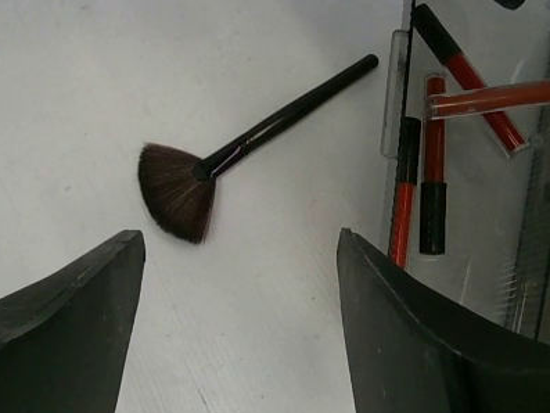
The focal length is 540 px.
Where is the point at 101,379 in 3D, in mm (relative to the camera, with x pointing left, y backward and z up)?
(37, -116, -37)

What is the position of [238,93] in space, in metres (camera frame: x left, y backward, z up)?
(0.026, -0.387, 0.081)

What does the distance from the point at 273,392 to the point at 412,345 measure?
0.906ft

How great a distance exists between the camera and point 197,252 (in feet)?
1.195

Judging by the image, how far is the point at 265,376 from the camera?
1.128 feet

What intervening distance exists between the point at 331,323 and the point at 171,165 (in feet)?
0.490

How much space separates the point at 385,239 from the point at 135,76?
21.4 centimetres

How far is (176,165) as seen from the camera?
1.212 feet

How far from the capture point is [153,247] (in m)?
0.367

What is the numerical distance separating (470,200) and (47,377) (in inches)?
12.56

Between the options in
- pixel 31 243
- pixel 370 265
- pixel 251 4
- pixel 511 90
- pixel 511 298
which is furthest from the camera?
pixel 251 4

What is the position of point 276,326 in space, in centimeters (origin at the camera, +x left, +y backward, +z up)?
(-0.1, -35.0, -7.6)

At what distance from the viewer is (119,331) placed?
0.129m

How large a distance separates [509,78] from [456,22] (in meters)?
0.055

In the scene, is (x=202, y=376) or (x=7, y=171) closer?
(x=202, y=376)

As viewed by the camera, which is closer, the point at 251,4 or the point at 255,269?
the point at 255,269

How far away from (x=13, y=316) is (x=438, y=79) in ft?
0.893

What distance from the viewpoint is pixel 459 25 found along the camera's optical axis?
1.265ft

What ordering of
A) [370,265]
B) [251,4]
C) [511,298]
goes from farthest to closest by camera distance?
[251,4]
[511,298]
[370,265]

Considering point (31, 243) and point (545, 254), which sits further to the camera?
point (31, 243)

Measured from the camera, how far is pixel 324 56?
1.273 ft

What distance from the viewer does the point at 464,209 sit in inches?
14.08

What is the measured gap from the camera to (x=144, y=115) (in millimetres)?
388
